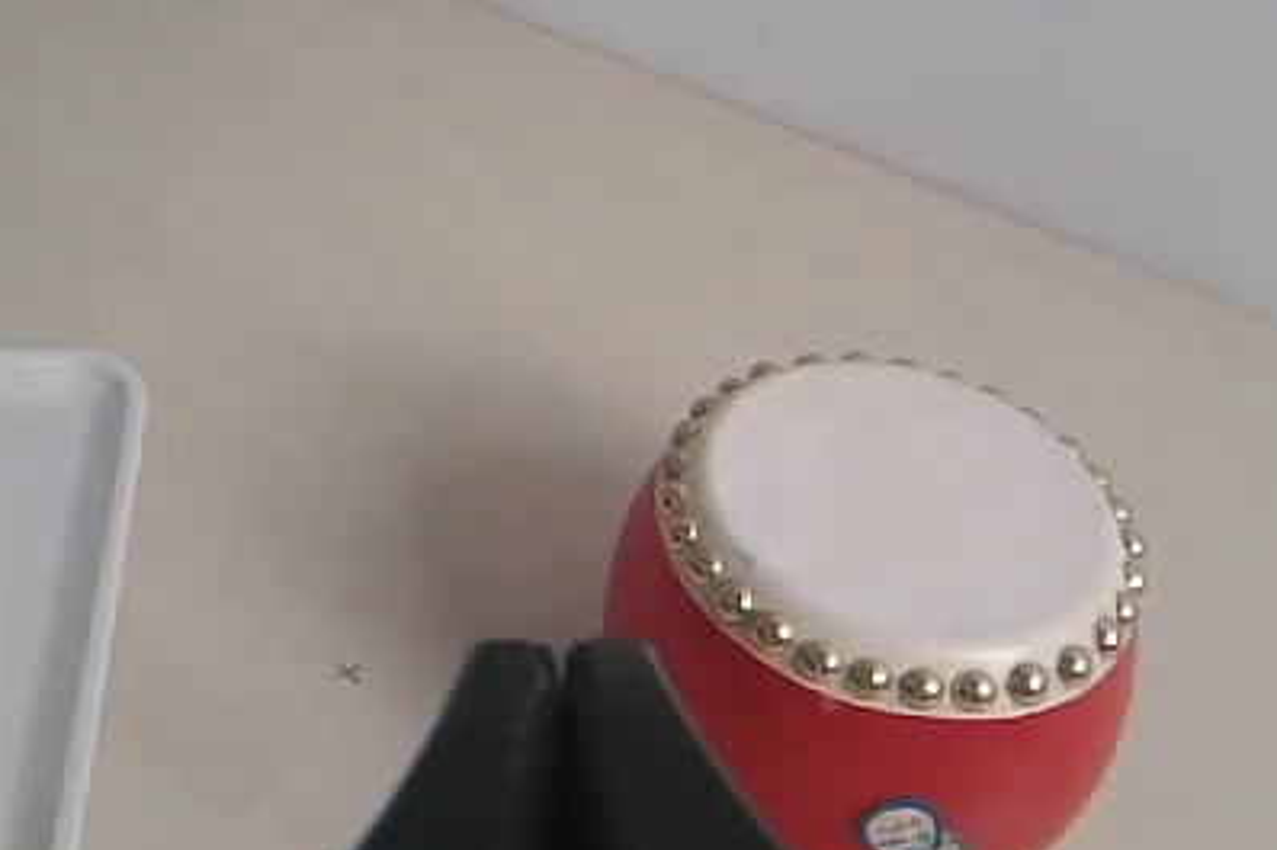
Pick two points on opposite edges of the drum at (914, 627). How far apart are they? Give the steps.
Physical size: about 13.7 cm
Edges: (711, 392), (1076, 814)
Size in the image = sqrt((1076 - 711)^2 + (814 - 392)^2) = 558 px
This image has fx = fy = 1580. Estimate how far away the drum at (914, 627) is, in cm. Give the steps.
Distance = focal length * physical size / size in the image = 1580 * 13.7 / 558 = 38.8 cm
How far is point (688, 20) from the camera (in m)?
0.757
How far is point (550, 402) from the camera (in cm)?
57.5
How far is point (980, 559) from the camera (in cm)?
38.1
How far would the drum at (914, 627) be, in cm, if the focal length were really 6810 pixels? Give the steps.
Distance = focal length * physical size / size in the image = 6810 * 13.7 / 558 = 167.2 cm
